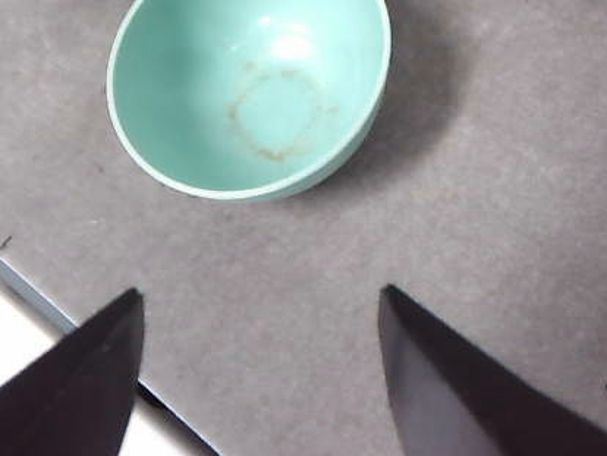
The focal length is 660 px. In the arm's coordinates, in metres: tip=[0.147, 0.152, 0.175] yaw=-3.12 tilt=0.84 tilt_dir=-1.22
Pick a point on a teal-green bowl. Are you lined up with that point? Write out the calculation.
Teal-green bowl: at (251, 53)
Spot straight below the gripper: (395, 380)
Gap right in the picture ≈ -0.054 m
Gap up in the picture ≈ 0.148 m
Picture right, in the arm's axes = (cos(yaw), sin(yaw)) = (cos(-3.12), sin(-3.12)) = (-1.000, -0.022)
Picture up, in the arm's axes = (-sin(yaw), cos(yaw)) = (0.022, -1.000)
Move = gap right × picture right + gap up × picture up = -0.054 × (-1.000, -0.022) + 0.148 × (0.022, -1.000) = (0.057, -0.147) m
New position = tip + move = (0.147, 0.152) + (0.057, -0.147) = (0.204, 0.005) m
Distance to move = √(0.057² + (-0.147)²) = 0.158 m
Lined up (within 0.02 m)? 0.158 ≥ 0.02, so no
